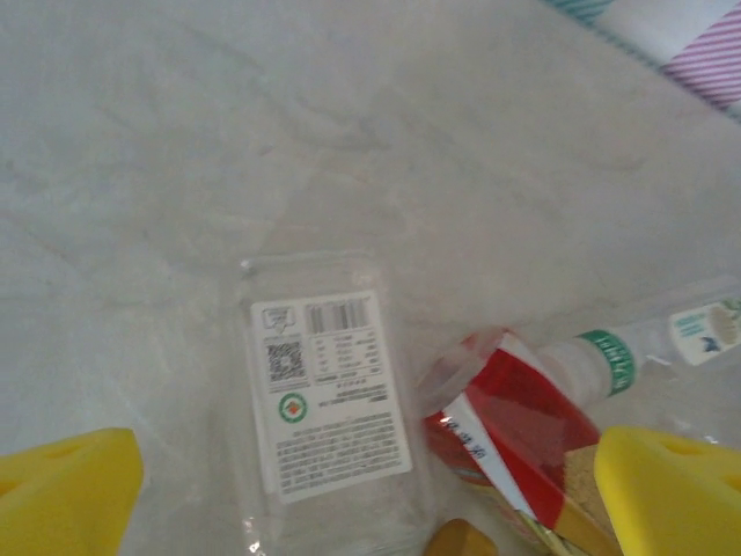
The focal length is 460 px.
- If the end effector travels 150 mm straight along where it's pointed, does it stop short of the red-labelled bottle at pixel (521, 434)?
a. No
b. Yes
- a.
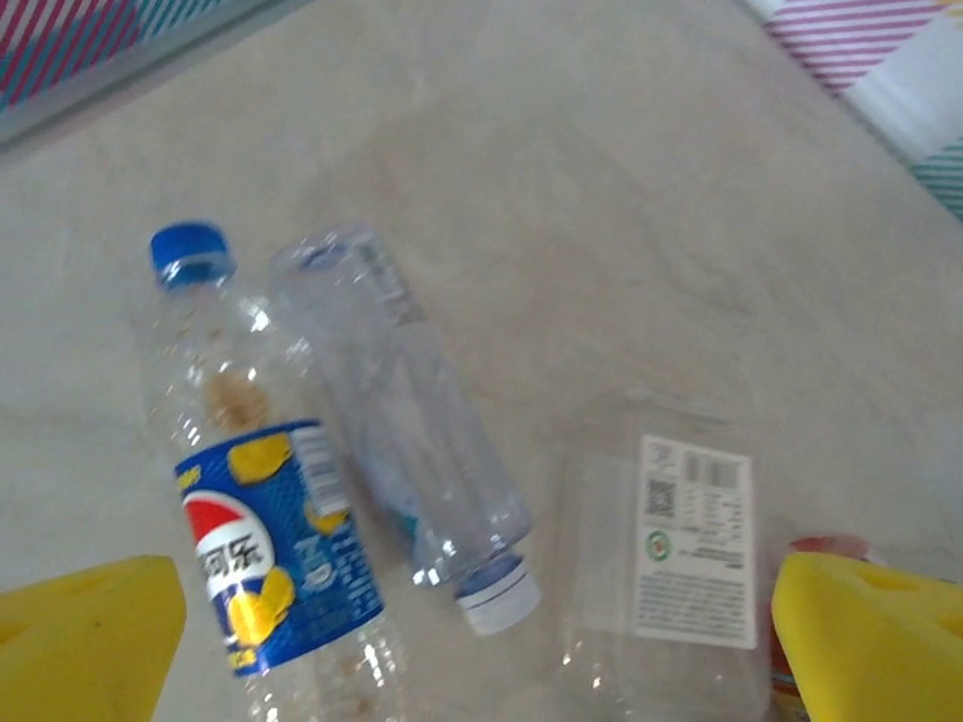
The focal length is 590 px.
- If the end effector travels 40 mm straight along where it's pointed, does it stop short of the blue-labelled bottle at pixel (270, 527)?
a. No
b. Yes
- b.
